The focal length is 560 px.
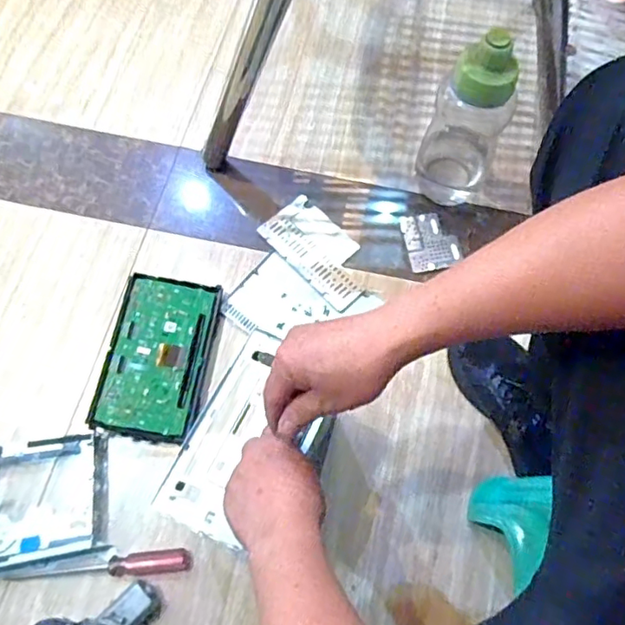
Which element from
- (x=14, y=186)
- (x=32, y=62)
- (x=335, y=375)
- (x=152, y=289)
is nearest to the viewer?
(x=335, y=375)

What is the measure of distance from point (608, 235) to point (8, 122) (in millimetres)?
933

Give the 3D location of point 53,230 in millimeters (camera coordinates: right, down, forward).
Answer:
(-381, -123, 855)

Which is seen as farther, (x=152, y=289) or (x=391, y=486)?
(x=152, y=289)

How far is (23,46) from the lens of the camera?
0.979 meters

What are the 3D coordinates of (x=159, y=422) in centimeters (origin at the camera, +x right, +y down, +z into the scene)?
(-18.7, 13.6, 71.5)

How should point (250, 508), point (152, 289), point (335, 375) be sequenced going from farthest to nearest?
point (152, 289)
point (250, 508)
point (335, 375)

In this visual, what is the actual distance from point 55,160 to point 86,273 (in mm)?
199

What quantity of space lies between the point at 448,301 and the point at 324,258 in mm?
463

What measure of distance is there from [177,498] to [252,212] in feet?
1.468

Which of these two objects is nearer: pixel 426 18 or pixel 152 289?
pixel 152 289

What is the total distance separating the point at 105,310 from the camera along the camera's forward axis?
0.807m

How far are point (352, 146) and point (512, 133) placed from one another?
10.94 inches

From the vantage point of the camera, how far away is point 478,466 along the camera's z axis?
2.297 ft

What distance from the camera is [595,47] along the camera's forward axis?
867 millimetres

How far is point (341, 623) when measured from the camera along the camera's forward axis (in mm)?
349

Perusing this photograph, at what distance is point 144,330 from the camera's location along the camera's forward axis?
29.35 inches

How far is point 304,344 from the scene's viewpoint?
1.330 ft

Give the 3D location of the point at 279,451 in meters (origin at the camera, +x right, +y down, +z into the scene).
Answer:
(-0.026, 0.116, 0.477)

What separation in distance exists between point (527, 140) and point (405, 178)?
22.8 cm

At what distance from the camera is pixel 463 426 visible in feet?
2.361

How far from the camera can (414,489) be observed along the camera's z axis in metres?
0.695

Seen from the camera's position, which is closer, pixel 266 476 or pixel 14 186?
pixel 266 476
